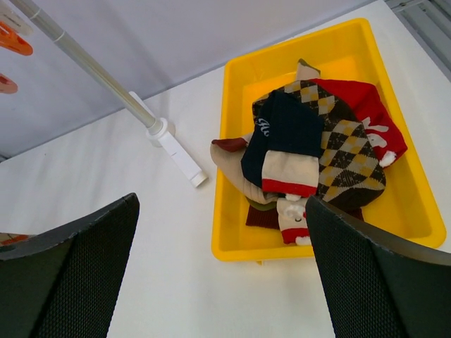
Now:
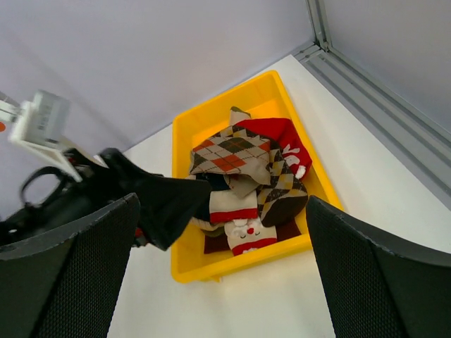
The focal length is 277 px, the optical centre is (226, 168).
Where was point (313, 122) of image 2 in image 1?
[401, 94]
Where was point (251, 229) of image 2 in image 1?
hidden
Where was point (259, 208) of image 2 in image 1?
[322, 189]
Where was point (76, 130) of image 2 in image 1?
[113, 60]
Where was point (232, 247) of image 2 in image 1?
[282, 228]
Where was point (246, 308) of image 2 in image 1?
[289, 298]
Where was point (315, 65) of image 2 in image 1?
[412, 18]
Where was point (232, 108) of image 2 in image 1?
[300, 61]
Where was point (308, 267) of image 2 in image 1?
hidden
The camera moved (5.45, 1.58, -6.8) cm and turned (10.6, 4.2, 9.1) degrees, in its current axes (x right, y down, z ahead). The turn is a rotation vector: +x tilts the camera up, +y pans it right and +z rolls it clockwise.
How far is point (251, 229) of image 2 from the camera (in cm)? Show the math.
Match in image 1: hidden, so can't triangulate
Depth ~ 41.3 cm
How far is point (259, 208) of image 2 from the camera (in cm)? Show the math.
Match in image 1: (322, 189)
Lens distortion: small
Corrected for the turn = (322, 189) rotated by (-10.6, -4.2, -9.1) degrees = (308, 226)
Shift in x = 308 - 259 = 49 px
Pixels from centre = 308 - 226 = 82 px
Depth = (focal length * move right - pixels from centre * move ahead) / shift = (277 * 5.45 - 82 * (-6.8)) / 49 = (1509.65 - (-557.6)) / 49 = 2067.25 / 49 = 42.2 cm
